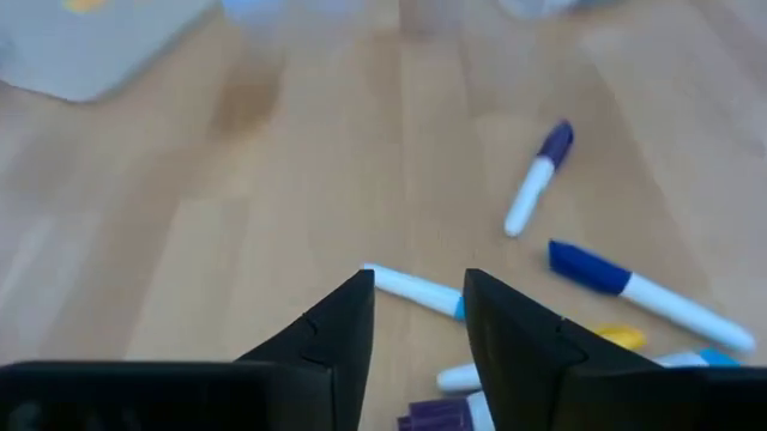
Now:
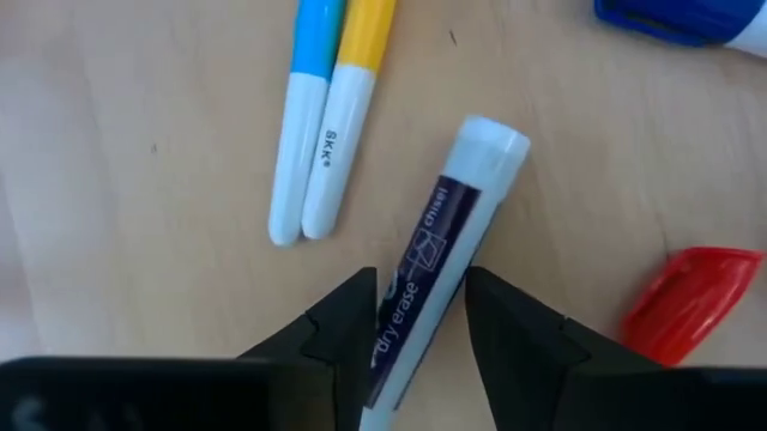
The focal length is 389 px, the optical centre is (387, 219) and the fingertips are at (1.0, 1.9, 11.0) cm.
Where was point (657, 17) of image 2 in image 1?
[581, 273]
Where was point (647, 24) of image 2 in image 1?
[576, 276]
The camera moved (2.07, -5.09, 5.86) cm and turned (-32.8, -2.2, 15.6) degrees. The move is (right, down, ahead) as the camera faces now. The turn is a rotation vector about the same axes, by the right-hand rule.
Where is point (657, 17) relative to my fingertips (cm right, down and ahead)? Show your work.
In image 1: (581, 273)
Lens distortion: too large to triangulate
Depth ≈ 9.3 cm
Right of the camera = (x − centre x) × depth / focal length = (657 − 387) × 9.3 / 389 = 6.5 cm
Down from the camera = (y − centre y) × depth / focal length = (17 − 219) × 9.3 / 389 = -4.8 cm
Offset = (right, down, depth) − fingertips = (6.5, -4.8, 9.3) − (1.0, 1.9, 11.0) = (5.5, -6.7, -1.7) cm
Between the fingers? no
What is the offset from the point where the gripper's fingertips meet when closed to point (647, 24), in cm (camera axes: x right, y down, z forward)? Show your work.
In image 1: (576, 276)
Lens distortion: too large to triangulate
Depth ≈ 9.6 cm
Right of the camera = (x − centre x) × depth / focal length = (647 − 387) × 9.6 / 389 = 6.4 cm
Down from the camera = (y − centre y) × depth / focal length = (24 − 219) × 9.6 / 389 = -4.8 cm
Offset = (right, down, depth) − fingertips = (6.4, -4.8, 9.6) − (1.0, 1.9, 11.0) = (5.4, -6.7, -1.4) cm
Between the fingers? no
